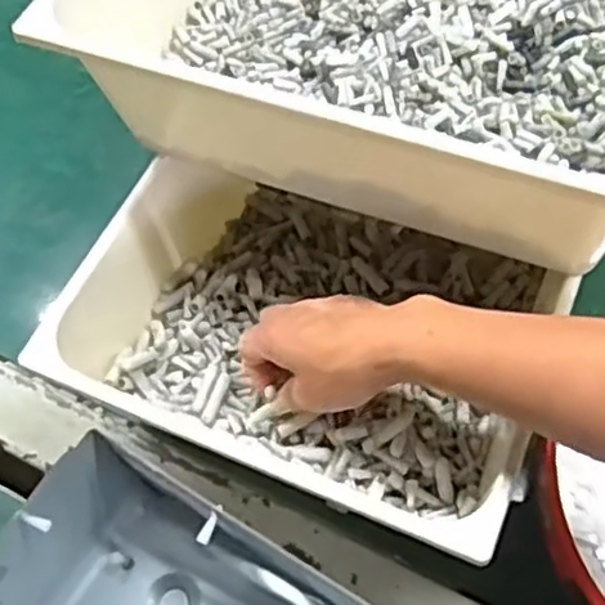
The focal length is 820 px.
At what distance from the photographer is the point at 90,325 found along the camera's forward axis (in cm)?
52.2

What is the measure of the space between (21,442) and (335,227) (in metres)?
0.265

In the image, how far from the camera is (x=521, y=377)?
366 mm

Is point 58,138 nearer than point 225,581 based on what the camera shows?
No

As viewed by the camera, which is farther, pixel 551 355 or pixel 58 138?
pixel 58 138

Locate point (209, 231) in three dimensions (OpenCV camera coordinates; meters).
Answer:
(-0.067, -0.053, 0.601)

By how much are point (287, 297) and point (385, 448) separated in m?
0.138

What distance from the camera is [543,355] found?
36.4 centimetres

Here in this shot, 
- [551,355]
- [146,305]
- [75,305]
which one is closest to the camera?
[551,355]

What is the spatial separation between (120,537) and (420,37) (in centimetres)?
37.3

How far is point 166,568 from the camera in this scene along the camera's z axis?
521 millimetres

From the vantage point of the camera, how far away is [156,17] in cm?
53.6

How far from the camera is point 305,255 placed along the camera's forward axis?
0.594 meters

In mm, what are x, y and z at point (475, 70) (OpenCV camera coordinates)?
(112, -150, 514)

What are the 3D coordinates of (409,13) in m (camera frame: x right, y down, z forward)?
(0.073, -0.196, 0.540)

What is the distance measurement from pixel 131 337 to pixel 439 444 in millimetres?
214

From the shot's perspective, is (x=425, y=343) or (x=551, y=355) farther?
(x=425, y=343)

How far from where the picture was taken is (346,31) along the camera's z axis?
543mm

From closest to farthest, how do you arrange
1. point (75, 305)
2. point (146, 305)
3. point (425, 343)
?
point (425, 343) < point (75, 305) < point (146, 305)

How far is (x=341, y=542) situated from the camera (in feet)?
1.722

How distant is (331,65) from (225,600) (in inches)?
13.42

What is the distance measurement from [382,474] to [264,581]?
0.329 feet

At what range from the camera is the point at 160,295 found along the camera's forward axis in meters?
0.568
